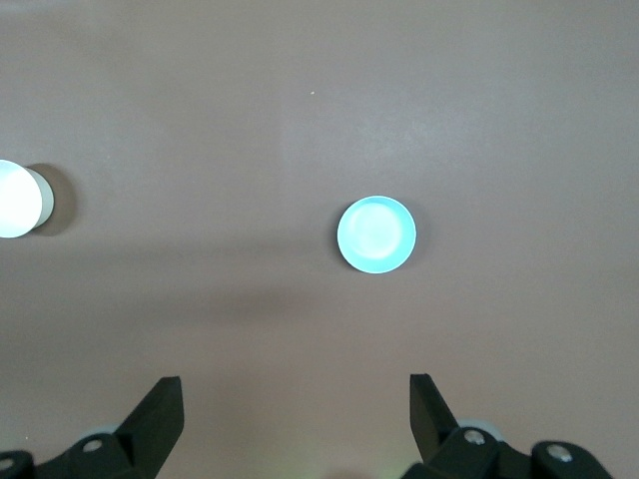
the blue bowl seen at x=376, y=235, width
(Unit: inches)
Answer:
about 4.9 in
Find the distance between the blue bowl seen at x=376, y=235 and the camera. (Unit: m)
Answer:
about 0.627 m
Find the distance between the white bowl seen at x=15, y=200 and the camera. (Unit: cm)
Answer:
about 60.6 cm
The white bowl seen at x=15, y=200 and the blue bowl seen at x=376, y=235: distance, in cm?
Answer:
about 57.7 cm
